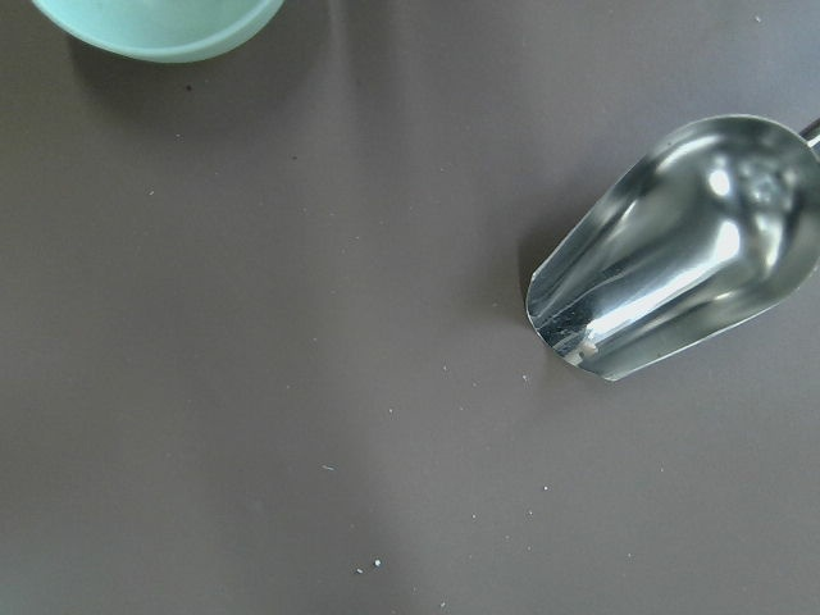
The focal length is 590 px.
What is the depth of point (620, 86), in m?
0.309
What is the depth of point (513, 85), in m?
0.309
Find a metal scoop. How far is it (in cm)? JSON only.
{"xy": [701, 237], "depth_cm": 29.0}
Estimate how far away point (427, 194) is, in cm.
31.3
